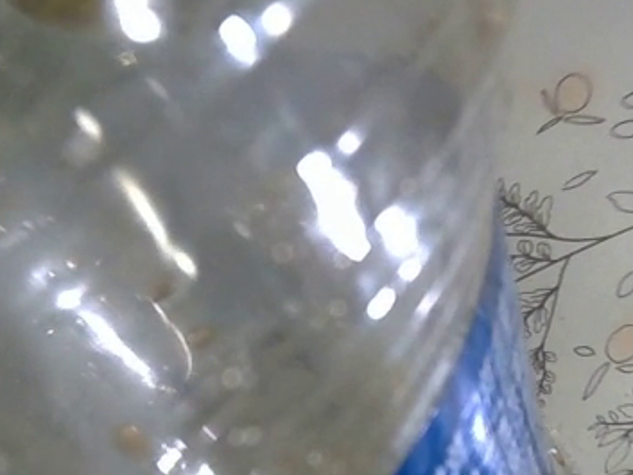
How far is point (85, 377) from me, looking through this camera? I need it in inches. Reply in plain English. Approximately 4.6 in.
For the log: distance between point (85, 377) and point (18, 355)? I need it in inches. Reply in plain English. That's roughly 0.4 in.
How far off is point (17, 178) from point (232, 377)? I need it in inches. Reply in plain English. About 1.8 in apart.
So how far away from us is point (131, 210) in this picture? I need it in inches. Reply in plain English. Close to 4.4 in.
how far apart point (131, 210) and point (551, 149)
I need it in inches. Reply in plain English. Roughly 2.9 in in a straight line.
Let me know whether point (551, 149) is farther from the camera than 9.9 in. No.
Is point (17, 178) less than 7.2 in away from where the picture was taken? Yes.
Quick sanity check: point (18, 355) more than 6 in out from the camera? No.
